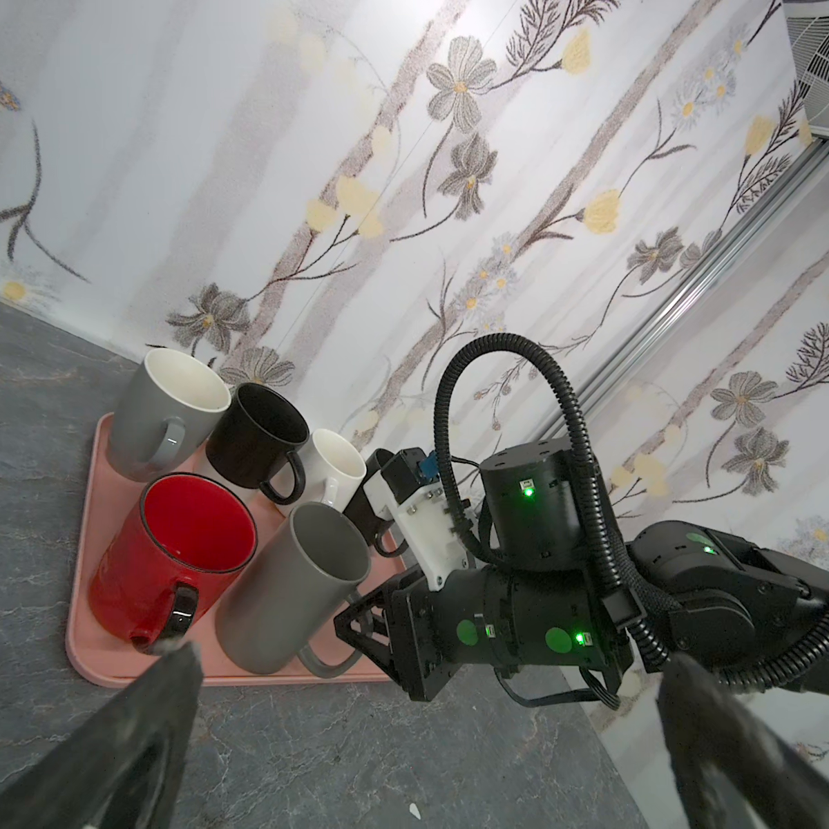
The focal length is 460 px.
Between the pink tray at x=110, y=663 and the grey mug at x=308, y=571, the object the gripper's fingertips would have to travel farther to reach is the pink tray.
Keeping the gripper fixed, to line up with it the handle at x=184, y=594 would have to be pushed in this view to the right.
